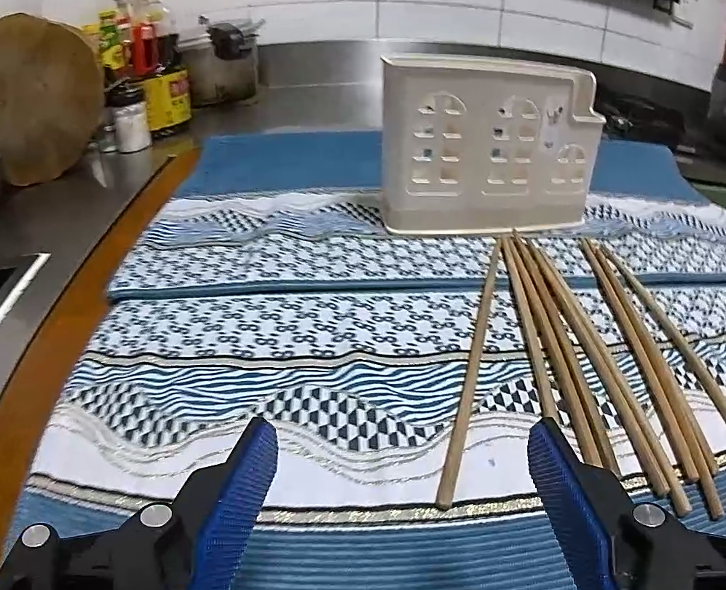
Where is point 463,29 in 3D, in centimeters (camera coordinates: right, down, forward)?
(25.0, -70.5, 101.9)

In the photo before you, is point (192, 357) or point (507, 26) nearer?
point (192, 357)

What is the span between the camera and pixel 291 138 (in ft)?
1.829

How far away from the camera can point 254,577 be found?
15.9cm

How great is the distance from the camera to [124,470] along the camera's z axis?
0.197 m

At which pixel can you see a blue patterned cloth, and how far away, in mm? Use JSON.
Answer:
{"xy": [266, 349], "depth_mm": 271}

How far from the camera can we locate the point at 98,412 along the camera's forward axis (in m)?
0.227

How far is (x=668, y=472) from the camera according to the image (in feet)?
0.585

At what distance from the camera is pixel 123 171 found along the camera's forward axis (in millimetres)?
601

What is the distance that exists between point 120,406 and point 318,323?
13.5 centimetres

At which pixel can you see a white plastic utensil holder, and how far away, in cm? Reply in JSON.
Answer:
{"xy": [486, 167], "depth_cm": 34.0}

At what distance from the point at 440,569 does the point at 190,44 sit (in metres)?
0.981

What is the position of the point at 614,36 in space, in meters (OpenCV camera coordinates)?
(0.717, -0.773, 1.007)

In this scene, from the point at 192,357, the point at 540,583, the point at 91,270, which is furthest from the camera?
the point at 91,270

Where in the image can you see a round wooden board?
(19, 101)

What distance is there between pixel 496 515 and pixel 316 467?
8.7 centimetres

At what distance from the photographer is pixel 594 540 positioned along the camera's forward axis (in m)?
0.064

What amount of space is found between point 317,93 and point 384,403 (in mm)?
924

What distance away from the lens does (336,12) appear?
3.214ft

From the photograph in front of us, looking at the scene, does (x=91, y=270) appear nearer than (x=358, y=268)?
No
